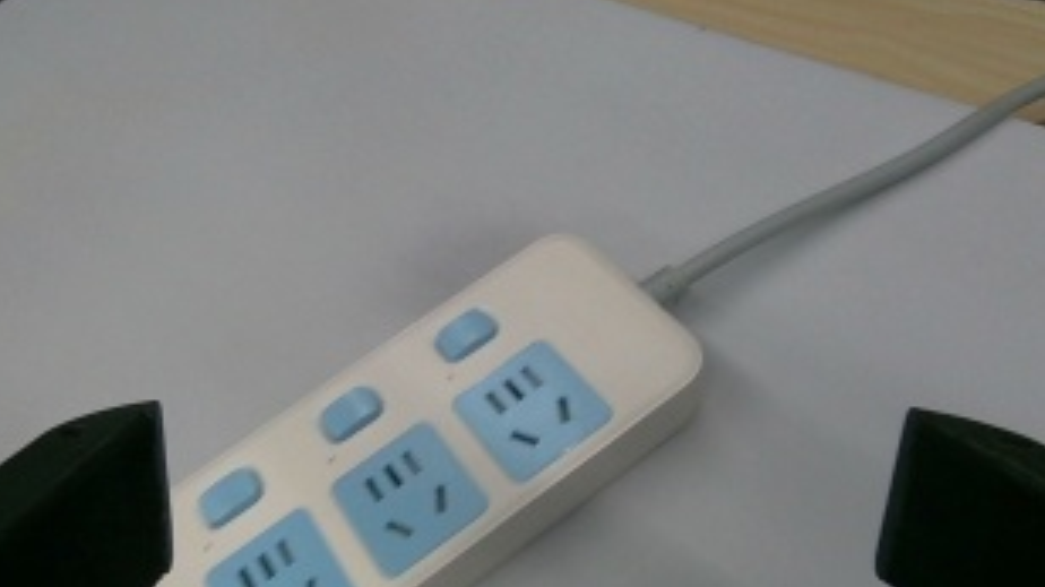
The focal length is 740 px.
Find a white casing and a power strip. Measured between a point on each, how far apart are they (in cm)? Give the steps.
White casing: pixel (561, 296), depth ≈ 22.5 cm
Power strip: pixel (415, 469), depth ≈ 20.5 cm
Difference across the image ≈ 6.6 cm
Depth difference = 22.5 - 20.5 = 2.0 cm
Distance = sqrt(difference across the image^2 + depth difference^2) = sqrt(6.6^2 + 2.0^2) = 6.9 cm
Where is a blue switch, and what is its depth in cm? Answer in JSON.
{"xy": [469, 330], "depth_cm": 22.5}
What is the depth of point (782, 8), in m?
0.31
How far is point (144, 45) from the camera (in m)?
0.40
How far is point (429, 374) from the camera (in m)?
0.22
